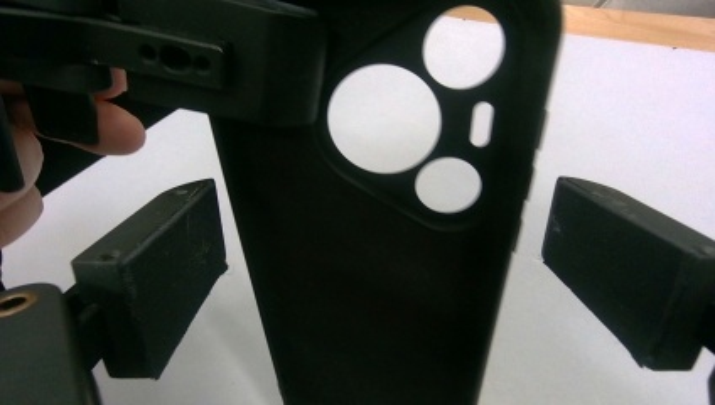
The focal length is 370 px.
What's the range from the camera to the point at (213,46)? Report lengths in centimeters. No need to be exact. Number only.
6
Estimate, in the real 3D scene, the distance from the point at (312,29) to the point at (564,380). Report lengths in centimeters. No need to be exact. Number only.
19
quick check: the point at (564,380) or the point at (319,53) closer to cam?
point at (319,53)
How far is the point at (570,208) from where the picture was taken? Report lengths in centimeters. No need to be exact. Number only.
8
Check: the point at (241,372) nearer than 30 centimetres to camera?
yes
How far from the camera would you say the point at (312,29) is? Report lengths in centimeters. No need to be exact. Number only.
7
Along the viewing direction, how far away is the point at (93,149)? Report lengths in centimeters. No need to be exact. Number only.
11
